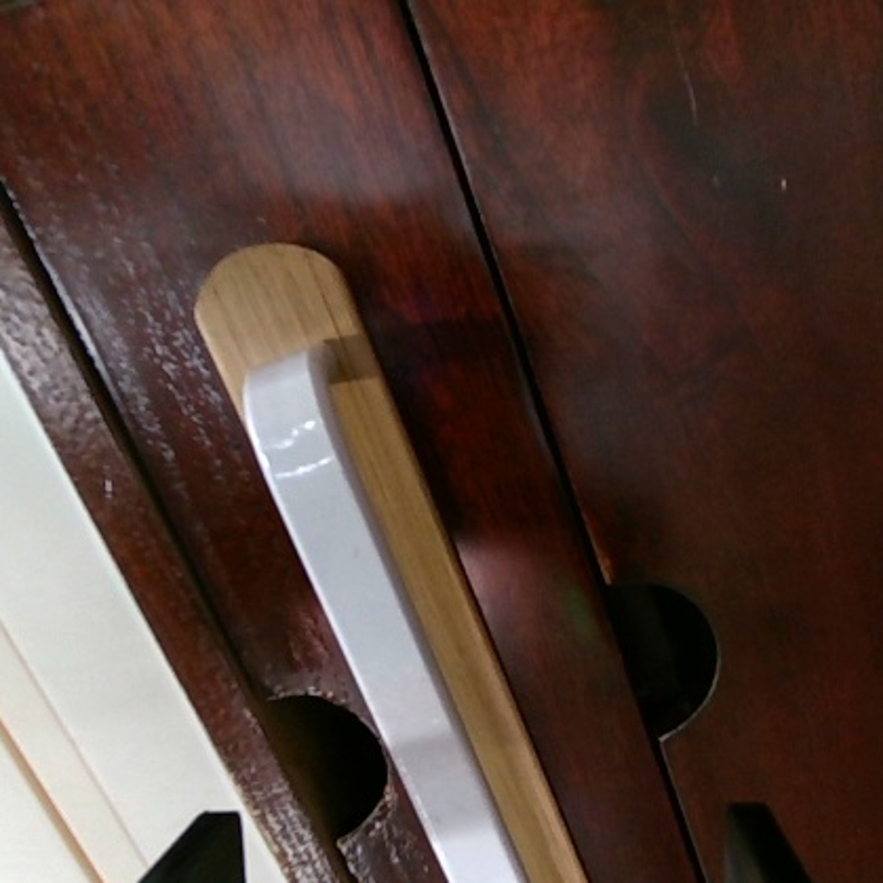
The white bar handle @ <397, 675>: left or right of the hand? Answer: The white bar handle @ <397, 675>? left.
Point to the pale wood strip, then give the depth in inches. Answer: <471, 656>, 7.2 inches
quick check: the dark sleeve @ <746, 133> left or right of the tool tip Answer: I can't see the dark sleeve here.
